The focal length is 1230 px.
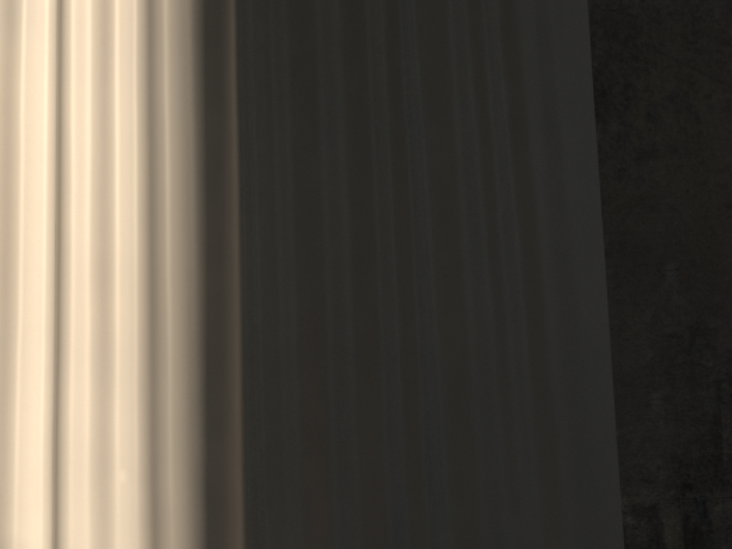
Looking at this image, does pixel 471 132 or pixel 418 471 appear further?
pixel 471 132

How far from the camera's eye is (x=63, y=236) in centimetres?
529

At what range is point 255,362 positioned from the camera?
5.24m

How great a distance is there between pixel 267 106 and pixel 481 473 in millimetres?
1856

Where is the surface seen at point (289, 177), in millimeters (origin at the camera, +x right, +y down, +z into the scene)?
(-328, -418, 5451)

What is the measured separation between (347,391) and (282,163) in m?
1.04

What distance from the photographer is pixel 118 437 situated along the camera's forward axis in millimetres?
5125

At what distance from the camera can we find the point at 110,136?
5.41 meters

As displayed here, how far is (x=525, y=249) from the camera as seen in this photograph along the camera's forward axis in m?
5.44

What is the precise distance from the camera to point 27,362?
5.19 meters

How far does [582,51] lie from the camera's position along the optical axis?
5.69 meters

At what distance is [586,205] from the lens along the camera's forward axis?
5.52m

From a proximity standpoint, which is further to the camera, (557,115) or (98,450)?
(557,115)

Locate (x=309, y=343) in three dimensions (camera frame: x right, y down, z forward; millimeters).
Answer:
(-239, 294, 5271)

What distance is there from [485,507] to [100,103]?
7.85 feet

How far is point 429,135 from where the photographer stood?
5552 millimetres

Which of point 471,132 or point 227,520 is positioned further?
point 471,132

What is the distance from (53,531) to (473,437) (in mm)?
1752

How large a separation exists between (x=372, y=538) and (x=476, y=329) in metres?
0.99

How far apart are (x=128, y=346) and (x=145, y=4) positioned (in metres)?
1.53

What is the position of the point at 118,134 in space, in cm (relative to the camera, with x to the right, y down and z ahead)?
(-105, -59, 542)
